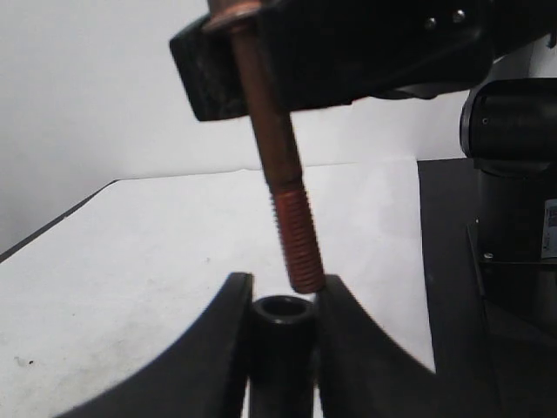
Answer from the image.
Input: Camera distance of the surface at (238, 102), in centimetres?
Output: Depth: 10.6 cm.
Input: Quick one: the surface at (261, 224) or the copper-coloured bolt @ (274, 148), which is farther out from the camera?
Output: I think the surface at (261, 224).
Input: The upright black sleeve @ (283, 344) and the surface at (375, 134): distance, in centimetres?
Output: Approximately 66.4 cm.
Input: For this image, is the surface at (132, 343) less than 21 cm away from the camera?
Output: No
